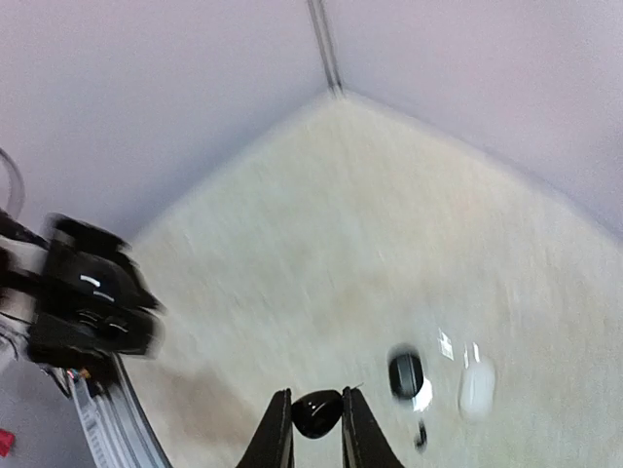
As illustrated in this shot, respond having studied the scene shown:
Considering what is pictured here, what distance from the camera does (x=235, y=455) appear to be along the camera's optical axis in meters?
0.350

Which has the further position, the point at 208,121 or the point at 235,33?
the point at 208,121

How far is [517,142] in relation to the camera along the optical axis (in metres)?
0.480

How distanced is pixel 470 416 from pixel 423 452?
6.9cm

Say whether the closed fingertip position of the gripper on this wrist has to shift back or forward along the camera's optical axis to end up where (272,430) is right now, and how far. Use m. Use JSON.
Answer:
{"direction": "back", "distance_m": 0.024}

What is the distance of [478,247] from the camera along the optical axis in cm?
44.0

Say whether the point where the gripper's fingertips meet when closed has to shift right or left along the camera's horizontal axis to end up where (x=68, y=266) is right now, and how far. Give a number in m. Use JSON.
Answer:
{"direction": "left", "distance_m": 0.141}

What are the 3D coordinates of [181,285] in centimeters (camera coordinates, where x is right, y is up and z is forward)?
(-22.1, -8.8, 52.6)

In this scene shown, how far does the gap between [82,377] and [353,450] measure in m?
0.613

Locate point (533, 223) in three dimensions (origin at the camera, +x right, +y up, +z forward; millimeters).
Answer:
(342, 14, 437)

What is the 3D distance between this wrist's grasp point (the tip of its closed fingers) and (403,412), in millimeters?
313

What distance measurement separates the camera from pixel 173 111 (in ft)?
1.927

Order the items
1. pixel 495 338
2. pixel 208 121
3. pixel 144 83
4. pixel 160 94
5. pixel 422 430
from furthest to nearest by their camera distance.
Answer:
pixel 208 121, pixel 160 94, pixel 144 83, pixel 495 338, pixel 422 430

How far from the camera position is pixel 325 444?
0.341 meters

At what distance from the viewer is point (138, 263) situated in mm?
581

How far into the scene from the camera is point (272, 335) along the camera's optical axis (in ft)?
1.444

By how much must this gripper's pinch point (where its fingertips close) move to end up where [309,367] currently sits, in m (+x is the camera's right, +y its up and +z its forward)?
(-0.006, -0.119, 0.309)

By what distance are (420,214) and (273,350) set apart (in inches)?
11.70

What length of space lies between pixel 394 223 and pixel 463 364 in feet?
0.764

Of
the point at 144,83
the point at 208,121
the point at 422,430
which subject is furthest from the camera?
the point at 208,121

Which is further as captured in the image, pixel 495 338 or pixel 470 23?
pixel 470 23

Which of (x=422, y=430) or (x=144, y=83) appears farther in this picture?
(x=144, y=83)

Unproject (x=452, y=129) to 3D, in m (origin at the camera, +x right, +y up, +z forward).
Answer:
(0.273, 0.203, 0.593)

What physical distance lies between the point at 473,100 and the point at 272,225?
0.415 m

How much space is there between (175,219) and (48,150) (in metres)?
0.292

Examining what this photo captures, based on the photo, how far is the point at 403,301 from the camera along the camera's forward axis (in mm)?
425

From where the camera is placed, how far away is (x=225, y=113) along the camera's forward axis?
2.179 ft
